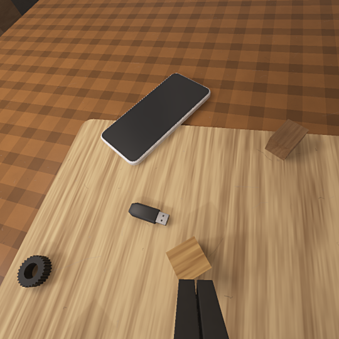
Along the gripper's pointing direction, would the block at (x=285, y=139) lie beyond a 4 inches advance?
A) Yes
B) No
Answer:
A
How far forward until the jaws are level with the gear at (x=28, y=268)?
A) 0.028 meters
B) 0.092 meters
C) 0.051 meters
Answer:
B
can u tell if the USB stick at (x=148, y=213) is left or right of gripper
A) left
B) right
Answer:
A
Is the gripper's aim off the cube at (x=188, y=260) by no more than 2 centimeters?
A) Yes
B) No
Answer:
B
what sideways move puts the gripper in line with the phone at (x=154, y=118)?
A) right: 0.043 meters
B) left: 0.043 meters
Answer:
B
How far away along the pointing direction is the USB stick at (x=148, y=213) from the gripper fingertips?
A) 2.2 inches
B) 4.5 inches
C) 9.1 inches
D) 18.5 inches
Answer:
B
